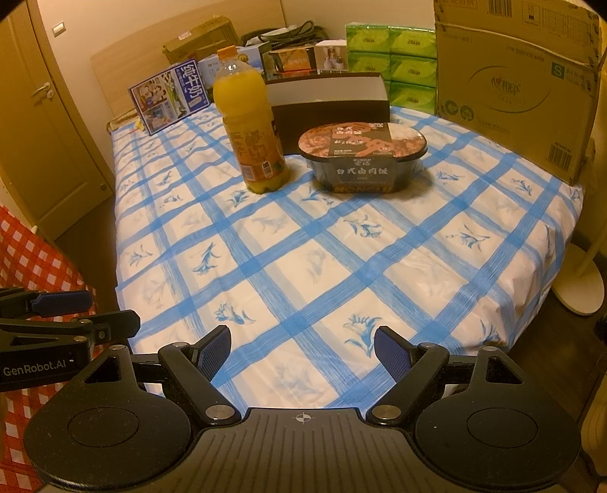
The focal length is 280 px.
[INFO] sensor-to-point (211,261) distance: 16.4 inches
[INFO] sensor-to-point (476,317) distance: 11.2 inches
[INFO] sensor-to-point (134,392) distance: 2.4 inches
